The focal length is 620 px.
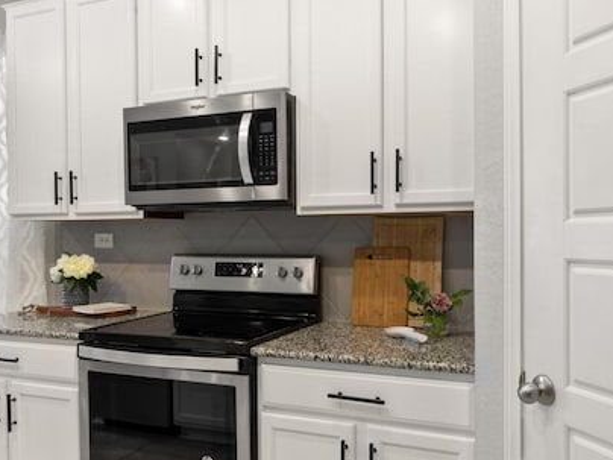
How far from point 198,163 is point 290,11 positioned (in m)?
0.69

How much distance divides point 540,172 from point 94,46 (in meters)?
2.09

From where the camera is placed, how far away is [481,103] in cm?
173

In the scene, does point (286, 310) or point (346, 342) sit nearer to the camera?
point (346, 342)

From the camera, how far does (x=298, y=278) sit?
2645 millimetres

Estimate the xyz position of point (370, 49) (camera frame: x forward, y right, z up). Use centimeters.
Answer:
(231, 23, 66)

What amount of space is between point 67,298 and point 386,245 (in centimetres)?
156

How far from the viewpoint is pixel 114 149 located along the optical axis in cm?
277

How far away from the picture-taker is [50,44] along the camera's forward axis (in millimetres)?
2889

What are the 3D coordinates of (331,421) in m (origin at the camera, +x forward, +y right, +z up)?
(2.04, 0.08, -0.63)

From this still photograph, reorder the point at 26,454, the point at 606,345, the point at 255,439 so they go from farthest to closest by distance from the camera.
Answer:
1. the point at 26,454
2. the point at 255,439
3. the point at 606,345

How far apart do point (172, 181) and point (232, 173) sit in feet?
1.00

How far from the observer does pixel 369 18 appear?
2.31 m

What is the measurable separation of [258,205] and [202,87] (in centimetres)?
55

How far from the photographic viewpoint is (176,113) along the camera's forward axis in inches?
100

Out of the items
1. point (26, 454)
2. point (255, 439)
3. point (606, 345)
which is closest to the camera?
point (606, 345)

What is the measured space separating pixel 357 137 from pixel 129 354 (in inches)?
46.1

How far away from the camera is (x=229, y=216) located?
9.52 feet

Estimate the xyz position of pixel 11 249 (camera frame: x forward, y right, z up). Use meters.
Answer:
(3.27, -1.59, -0.11)

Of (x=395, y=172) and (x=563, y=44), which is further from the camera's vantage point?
(x=395, y=172)

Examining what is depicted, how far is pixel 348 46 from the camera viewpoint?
234 centimetres

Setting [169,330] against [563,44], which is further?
[169,330]

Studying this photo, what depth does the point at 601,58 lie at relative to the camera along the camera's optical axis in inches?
54.2
